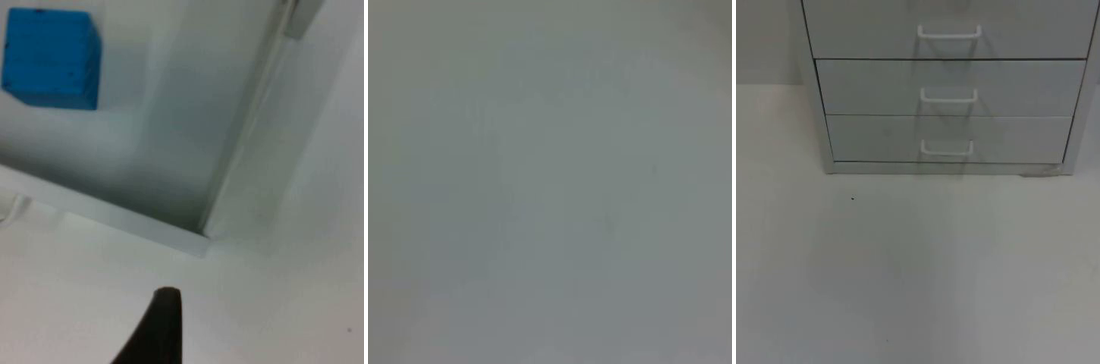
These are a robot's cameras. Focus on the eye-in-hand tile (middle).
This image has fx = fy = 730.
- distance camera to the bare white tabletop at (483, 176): 20.7 inches
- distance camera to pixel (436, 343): 18.4 inches
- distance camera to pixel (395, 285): 19.1 inches
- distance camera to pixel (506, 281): 19.2 inches
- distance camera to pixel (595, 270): 19.3 inches
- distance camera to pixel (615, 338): 18.4 inches
